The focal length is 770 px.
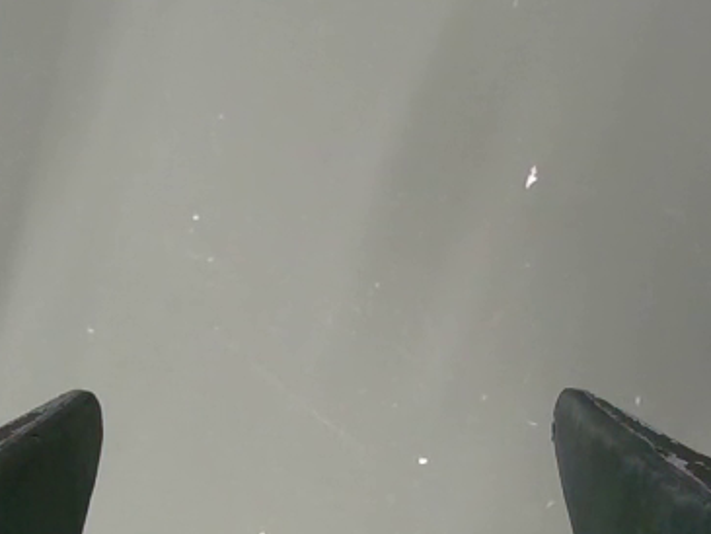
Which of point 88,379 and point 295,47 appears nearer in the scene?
point 295,47

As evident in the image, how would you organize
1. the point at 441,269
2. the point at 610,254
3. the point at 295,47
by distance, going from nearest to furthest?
the point at 610,254 → the point at 441,269 → the point at 295,47

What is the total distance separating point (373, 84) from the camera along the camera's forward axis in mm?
288

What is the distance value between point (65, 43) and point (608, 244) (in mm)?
300

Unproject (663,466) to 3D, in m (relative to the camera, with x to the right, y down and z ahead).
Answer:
(0.042, 0.027, 0.102)

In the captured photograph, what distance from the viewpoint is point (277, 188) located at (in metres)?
0.314

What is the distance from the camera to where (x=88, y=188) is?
1.256 ft

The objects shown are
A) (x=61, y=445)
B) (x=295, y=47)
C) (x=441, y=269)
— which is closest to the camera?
(x=61, y=445)

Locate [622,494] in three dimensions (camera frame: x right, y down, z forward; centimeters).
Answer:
(4.1, 3.5, 11.4)

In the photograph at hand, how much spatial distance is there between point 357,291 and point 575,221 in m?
0.087

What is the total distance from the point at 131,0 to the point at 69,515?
0.983ft

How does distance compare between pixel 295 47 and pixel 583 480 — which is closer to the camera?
pixel 583 480

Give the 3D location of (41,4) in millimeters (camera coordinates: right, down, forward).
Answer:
(-170, -142, 408)

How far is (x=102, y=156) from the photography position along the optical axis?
1.237ft

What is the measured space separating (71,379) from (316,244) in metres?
0.174

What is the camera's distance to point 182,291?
344mm

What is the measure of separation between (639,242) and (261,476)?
0.180 metres

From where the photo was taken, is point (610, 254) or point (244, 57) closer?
point (610, 254)

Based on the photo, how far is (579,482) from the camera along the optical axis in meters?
0.133

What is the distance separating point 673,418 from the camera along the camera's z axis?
0.226m

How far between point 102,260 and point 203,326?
0.077 meters

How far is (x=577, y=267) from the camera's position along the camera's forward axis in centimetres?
24.4

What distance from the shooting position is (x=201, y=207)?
1.109 ft
